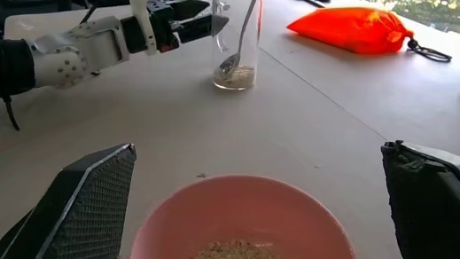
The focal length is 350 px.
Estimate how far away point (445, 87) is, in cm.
50.7
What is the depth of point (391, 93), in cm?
48.9
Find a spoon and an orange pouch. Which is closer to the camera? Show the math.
Spoon: at (231, 63), depth ~ 45.8 cm
Orange pouch: at (363, 30), depth ~ 58.2 cm
Comparison: 45.8 < 58.2
Answer: spoon
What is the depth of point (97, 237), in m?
0.074
